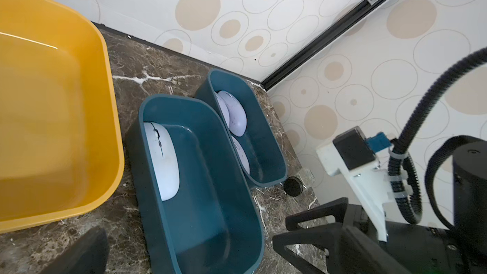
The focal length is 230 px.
In the photo, the white mouse @ (x=160, y=142) is found to the left of the gripper.
The distance from the camera to the yellow bin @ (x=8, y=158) is 23.0cm.
